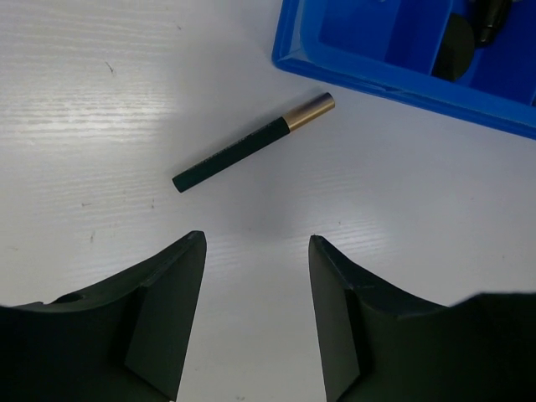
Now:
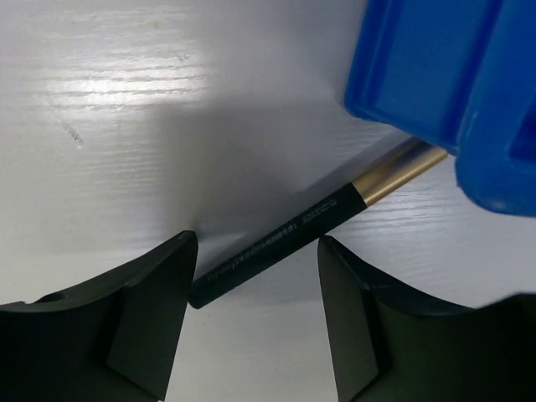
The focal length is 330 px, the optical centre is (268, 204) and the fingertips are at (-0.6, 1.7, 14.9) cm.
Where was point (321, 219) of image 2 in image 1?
[262, 134]
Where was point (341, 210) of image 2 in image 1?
[275, 132]
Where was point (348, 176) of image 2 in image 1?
[280, 112]
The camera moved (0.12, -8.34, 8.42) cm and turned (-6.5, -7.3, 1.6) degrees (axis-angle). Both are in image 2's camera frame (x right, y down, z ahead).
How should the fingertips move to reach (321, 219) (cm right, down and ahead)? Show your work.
Match in image 1: (262, 134)
Lens distortion: small
Without the rotation = (262, 134) rotated by (6.5, 7.3, -1.6) degrees = (302, 93)
Disparity in y = 93 - 219 = -126 px
Pixels from centre = 93 - 204 = -111 px
Depth = (focal length * move down - pixels from centre * move ahead) / disparity = (330 * (-8.34) - (-111) * 8.42) / (-126) = (-2752.2 - (-934.62)) / (-126) = -1817.58 / (-126) = 14.4 cm
Right of the camera = (x - centre x) * depth / focal length = (321 - 268) * 14.4 / 330 = 2.3 cm
Down from the camera = (y - centre y) * depth / focal length = (219 - 204) * 14.4 / 330 = 0.7 cm
From the fingertips = (right, down, depth) - fingertips = (2.3, 0.7, 14.4) - (-0.6, 1.7, 14.9) = (2.9, -1.0, -0.5) cm
Between the fingers? maybe
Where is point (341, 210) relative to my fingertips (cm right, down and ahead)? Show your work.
Match in image 1: (275, 132)
Lens distortion: small
Without the rotation = (275, 132) rotated by (6.5, 7.3, -1.6) degrees = (316, 90)
Disparity in y = 90 - 210 = -120 px
Pixels from centre = 90 - 204 = -114 px
Depth = (focal length * move down - pixels from centre * move ahead) / disparity = (330 * (-8.34) - (-114) * 8.42) / (-120) = (-2752.2 - (-959.88)) / (-120) = -1792.32 / (-120) = 14.9 cm
Right of the camera = (x - centre x) * depth / focal length = (341 - 268) * 14.9 / 330 = 3.3 cm
Down from the camera = (y - centre y) * depth / focal length = (210 - 204) * 14.9 / 330 = 0.3 cm
From the fingertips = (right, down, depth) - fingertips = (3.3, 0.3, 14.9) - (-0.6, 1.7, 14.9) = (3.9, -1.4, 0.0) cm
Between the fingers? maybe
